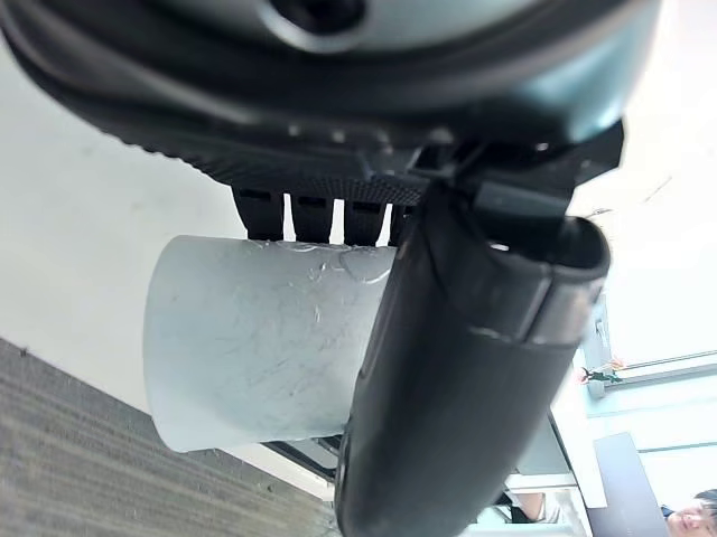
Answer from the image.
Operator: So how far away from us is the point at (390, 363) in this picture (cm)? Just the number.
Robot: 5.7
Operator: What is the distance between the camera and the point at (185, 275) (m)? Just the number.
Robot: 0.099
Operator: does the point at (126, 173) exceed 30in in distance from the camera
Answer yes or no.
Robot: no
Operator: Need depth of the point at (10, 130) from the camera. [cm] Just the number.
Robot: 29.0
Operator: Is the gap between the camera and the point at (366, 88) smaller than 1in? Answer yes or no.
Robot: no
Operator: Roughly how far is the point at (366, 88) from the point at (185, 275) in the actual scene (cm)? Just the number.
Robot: 7.9
